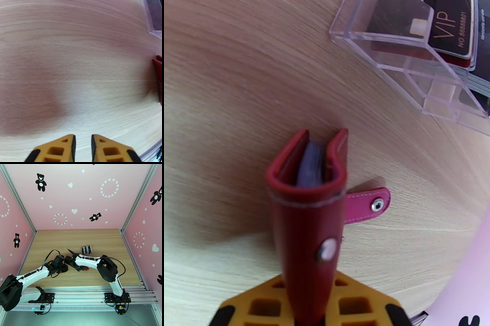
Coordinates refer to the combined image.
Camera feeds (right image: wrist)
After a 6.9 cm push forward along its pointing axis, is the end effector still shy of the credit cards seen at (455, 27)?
no
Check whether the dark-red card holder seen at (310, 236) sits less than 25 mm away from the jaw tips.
no
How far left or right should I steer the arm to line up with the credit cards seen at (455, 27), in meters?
0.066 m right
